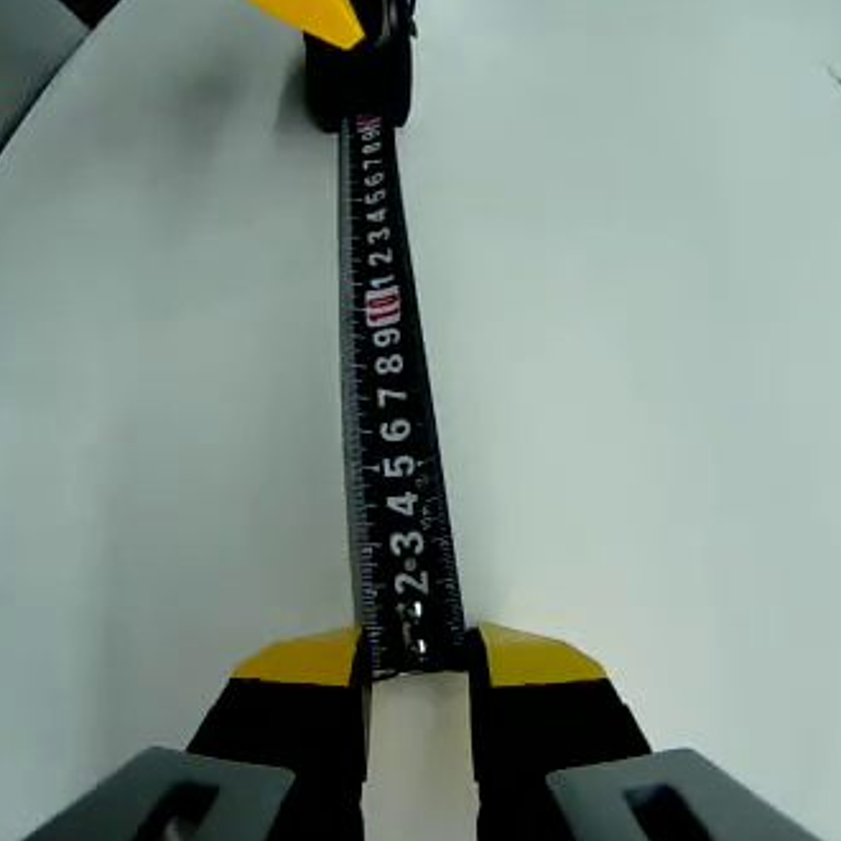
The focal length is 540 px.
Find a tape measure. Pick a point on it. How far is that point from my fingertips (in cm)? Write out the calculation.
Where the fingertips would meet: pixel (419, 623), depth ≈ 12.5 cm
Tape measure: pixel (409, 589), depth ≈ 11.2 cm
Forward = object depth − fingertip depth = 11.2 − 12.5 = -1.3 cm
Right of the fingertips ≈ -0.3 cm
Down from the fingertips ≈ -1.5 cm
Straight-line distance = √(forward² + right² + down²) = √((-1.3)² + (-0.3)² + (-1.5)²) = 2.0 cm
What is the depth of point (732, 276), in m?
0.167
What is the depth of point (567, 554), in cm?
13.1
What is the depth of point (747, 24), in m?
0.270
